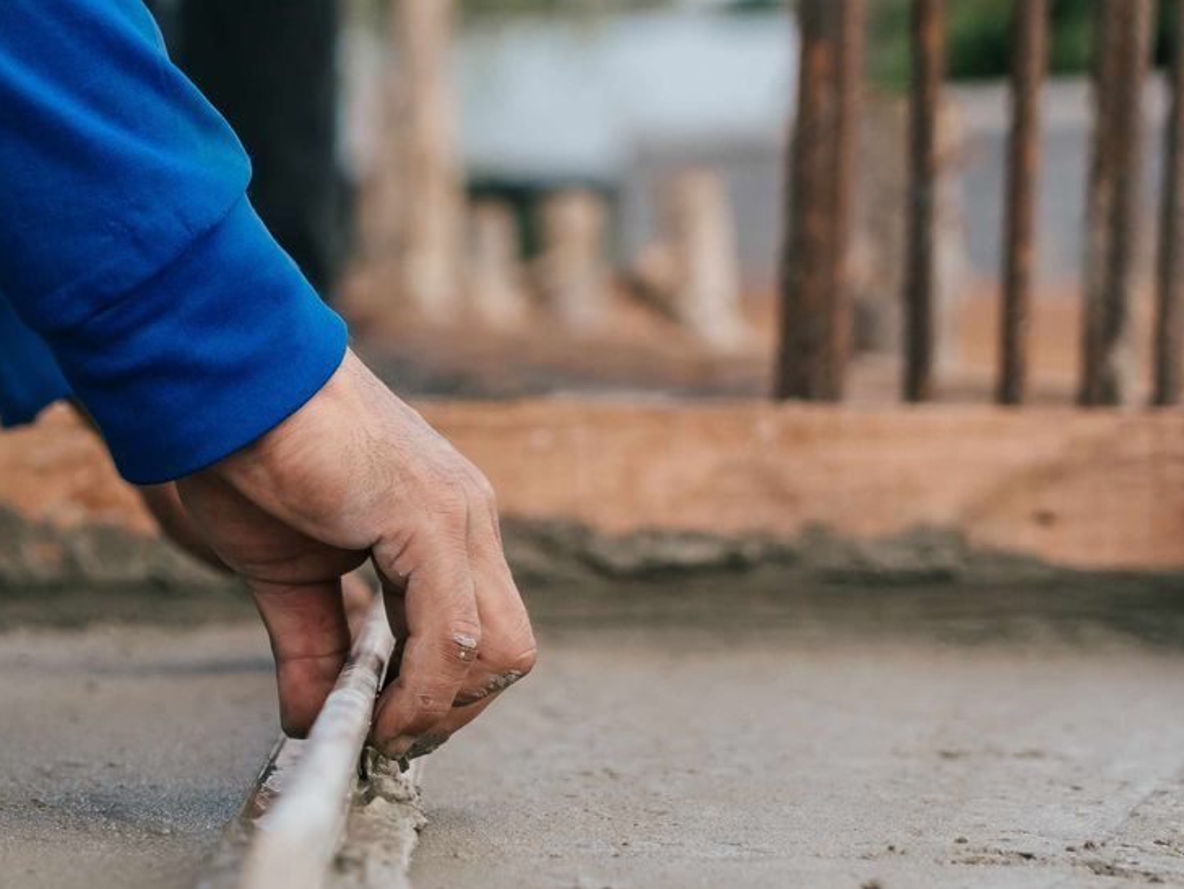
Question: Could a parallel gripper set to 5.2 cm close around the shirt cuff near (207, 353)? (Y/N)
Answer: N

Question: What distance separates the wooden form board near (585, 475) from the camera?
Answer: around 220 cm

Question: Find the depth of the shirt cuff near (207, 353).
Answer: around 129 cm

